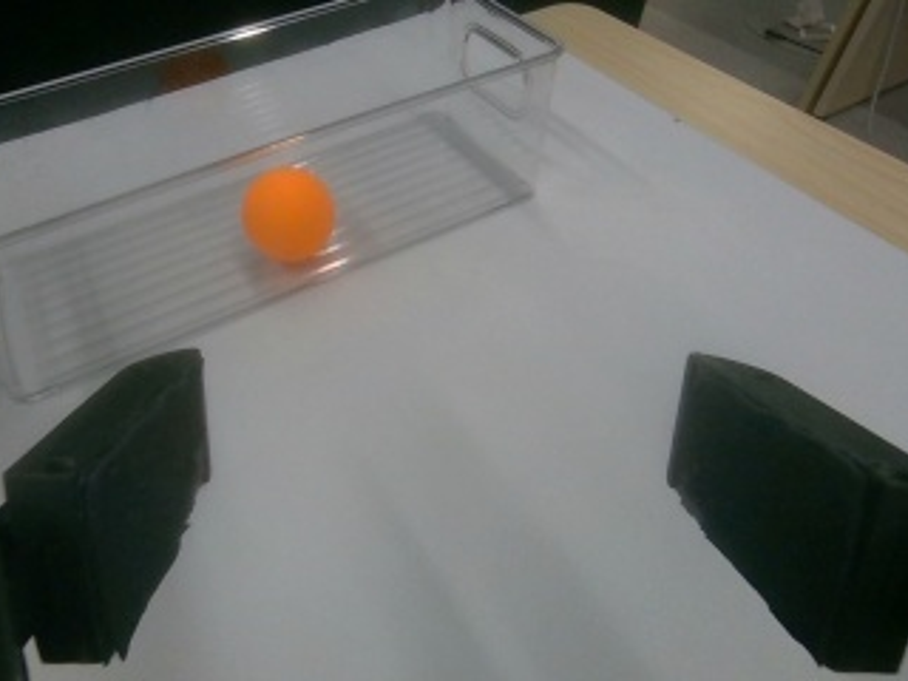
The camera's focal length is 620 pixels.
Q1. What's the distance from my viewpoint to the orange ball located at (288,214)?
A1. Its depth is about 24.2 centimeters.

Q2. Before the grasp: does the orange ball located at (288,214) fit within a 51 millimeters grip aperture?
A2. Yes.

